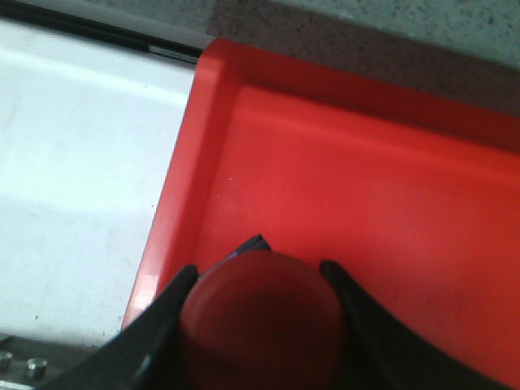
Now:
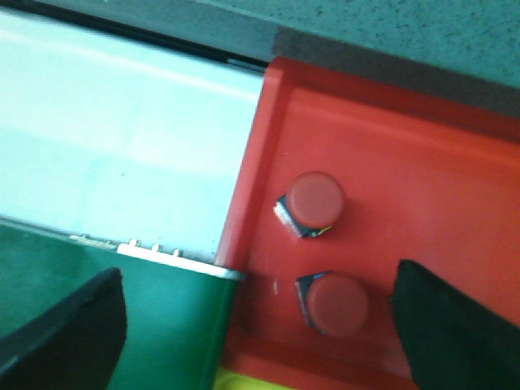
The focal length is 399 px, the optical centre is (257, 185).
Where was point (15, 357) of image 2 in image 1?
on the gripper
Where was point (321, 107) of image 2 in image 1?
[278, 114]
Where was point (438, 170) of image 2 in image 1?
[436, 197]
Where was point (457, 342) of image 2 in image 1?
on the gripper
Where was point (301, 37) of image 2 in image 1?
[242, 2]
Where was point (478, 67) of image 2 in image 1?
[508, 50]
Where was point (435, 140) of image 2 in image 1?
[431, 157]
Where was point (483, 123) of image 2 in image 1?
[496, 135]
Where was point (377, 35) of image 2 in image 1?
[359, 0]
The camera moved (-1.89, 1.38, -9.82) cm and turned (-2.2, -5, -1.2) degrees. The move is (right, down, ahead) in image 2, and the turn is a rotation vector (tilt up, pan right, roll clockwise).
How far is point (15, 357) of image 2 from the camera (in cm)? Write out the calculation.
Same point in image 1: it moves with the camera, so can't triangulate
Estimated depth ≈ 7.1 cm
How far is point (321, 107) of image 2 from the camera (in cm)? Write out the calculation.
Same point in image 1: (278, 114)
Lens distortion: small
Without the rotation = (278, 114) rotated by (2.2, 5, 1.2) degrees = (315, 98)
Parallax in y = 98 - 107 = -9 px, too small to triangulate
Estimated depth ≈ 34.4 cm
